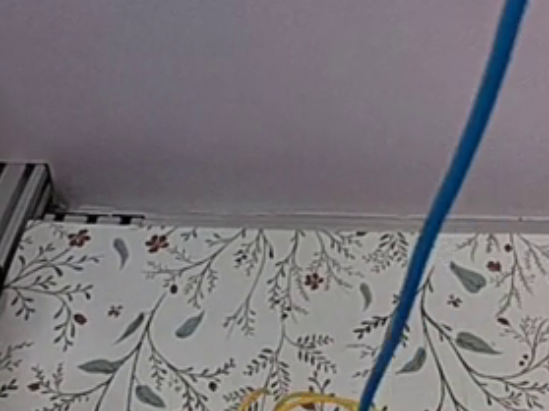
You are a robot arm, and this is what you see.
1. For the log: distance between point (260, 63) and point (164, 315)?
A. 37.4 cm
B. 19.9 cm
B
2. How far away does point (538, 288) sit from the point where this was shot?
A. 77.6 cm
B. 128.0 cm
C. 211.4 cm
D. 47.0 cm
D
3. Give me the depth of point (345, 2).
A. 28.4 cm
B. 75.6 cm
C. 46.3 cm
C
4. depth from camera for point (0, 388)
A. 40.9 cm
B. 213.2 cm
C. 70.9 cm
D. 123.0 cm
A
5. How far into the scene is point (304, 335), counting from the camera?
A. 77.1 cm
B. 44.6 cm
B
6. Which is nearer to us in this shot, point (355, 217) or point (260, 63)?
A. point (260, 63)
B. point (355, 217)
A
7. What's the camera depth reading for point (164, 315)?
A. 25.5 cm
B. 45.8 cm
B
